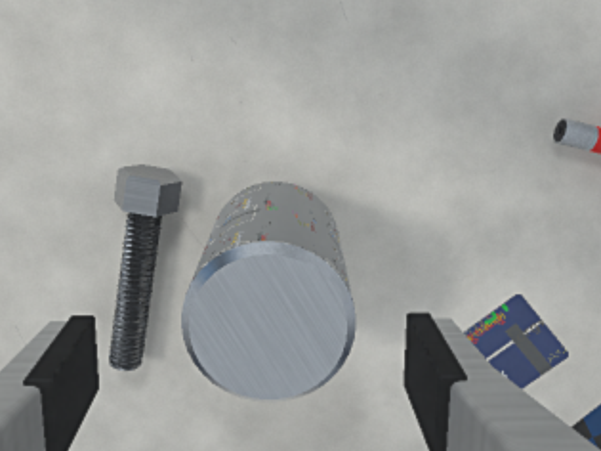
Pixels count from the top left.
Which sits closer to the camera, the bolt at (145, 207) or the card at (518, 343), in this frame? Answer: bolt
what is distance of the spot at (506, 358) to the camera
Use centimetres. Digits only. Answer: 39.1
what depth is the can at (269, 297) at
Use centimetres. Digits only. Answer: 25.7
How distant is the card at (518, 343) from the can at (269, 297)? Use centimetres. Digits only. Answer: 19.9
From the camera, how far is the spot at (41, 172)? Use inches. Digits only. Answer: 13.9
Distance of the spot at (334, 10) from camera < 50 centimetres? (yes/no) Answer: Yes
